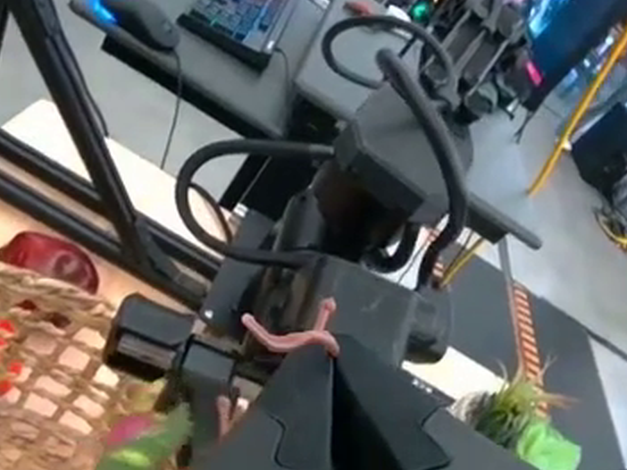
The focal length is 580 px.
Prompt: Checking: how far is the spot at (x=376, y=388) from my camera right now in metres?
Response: About 0.081 m.

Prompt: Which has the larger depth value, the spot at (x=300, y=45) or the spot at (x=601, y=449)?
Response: The spot at (x=601, y=449).

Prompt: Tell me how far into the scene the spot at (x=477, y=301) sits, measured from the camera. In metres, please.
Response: About 2.629 m.

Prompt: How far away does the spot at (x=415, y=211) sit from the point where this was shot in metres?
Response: About 0.264 m.

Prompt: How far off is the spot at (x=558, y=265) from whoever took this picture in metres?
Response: About 3.384 m.

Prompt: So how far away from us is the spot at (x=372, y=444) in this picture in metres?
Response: About 0.073 m.

